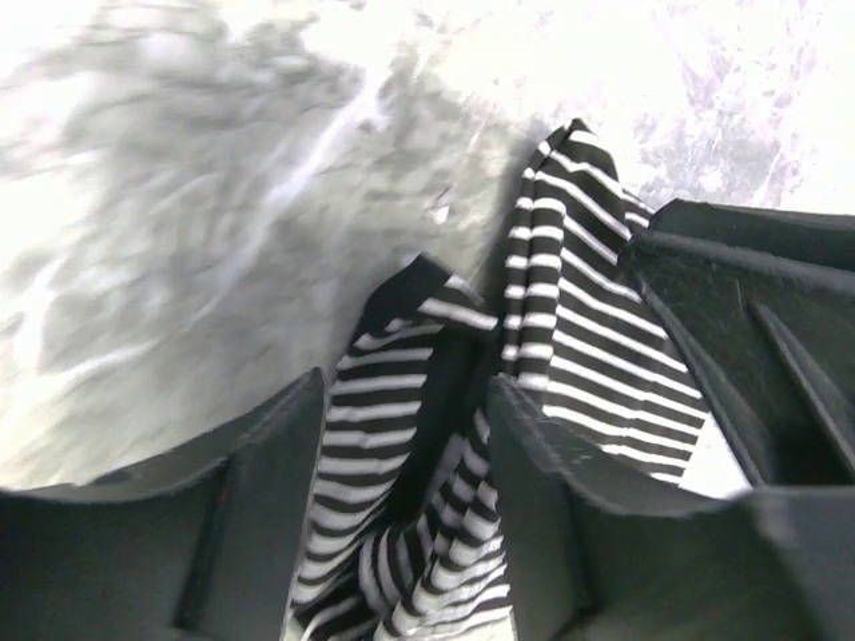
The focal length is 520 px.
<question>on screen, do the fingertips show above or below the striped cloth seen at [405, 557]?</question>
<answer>above</answer>
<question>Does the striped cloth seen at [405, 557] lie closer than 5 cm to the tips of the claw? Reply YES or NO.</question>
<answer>NO</answer>
